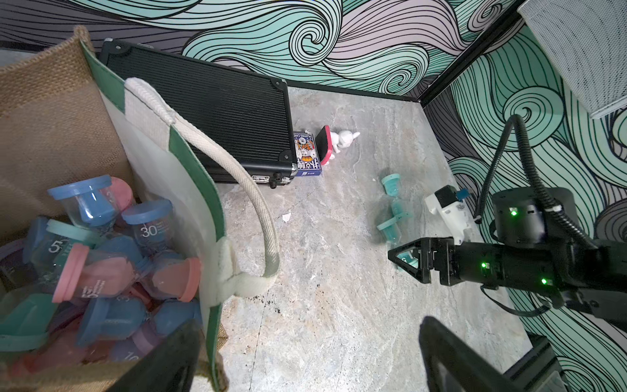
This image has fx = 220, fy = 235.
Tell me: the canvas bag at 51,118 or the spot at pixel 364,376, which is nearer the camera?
The canvas bag at 51,118
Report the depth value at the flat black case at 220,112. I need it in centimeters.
37.0 cm
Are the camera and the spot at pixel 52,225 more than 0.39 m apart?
No
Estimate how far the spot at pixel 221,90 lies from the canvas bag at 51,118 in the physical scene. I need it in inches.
10.2 in
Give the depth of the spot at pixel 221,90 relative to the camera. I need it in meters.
0.386 m
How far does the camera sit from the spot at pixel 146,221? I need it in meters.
0.221 m
